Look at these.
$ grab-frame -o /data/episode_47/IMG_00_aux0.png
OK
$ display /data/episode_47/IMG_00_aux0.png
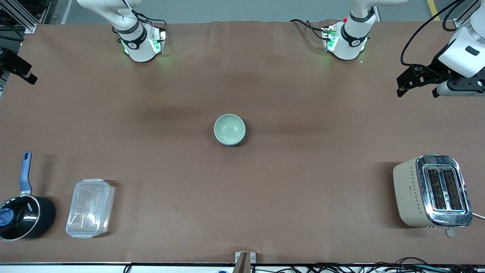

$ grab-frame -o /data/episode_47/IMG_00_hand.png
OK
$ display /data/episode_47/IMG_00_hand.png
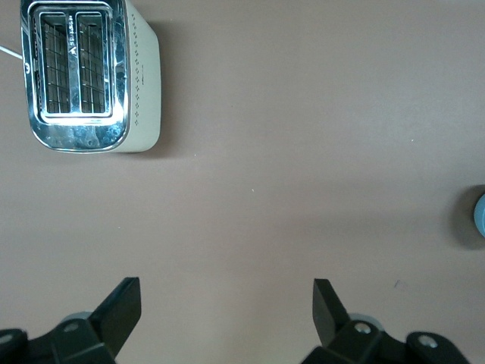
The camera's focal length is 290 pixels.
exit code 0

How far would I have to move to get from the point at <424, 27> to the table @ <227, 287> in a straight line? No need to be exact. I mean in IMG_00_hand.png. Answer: 0.66 metres.
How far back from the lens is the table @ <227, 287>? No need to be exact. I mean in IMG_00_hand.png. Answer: 0.64 metres.
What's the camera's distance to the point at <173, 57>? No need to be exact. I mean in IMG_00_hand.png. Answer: 0.59 metres.
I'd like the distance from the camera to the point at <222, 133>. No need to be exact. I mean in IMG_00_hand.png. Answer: 0.60 metres.
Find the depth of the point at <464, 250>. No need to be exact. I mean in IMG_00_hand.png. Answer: 0.62 metres.
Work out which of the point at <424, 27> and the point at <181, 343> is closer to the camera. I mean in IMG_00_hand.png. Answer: The point at <424, 27>.
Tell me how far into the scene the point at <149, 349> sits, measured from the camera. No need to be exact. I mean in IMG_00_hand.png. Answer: 0.66 metres.
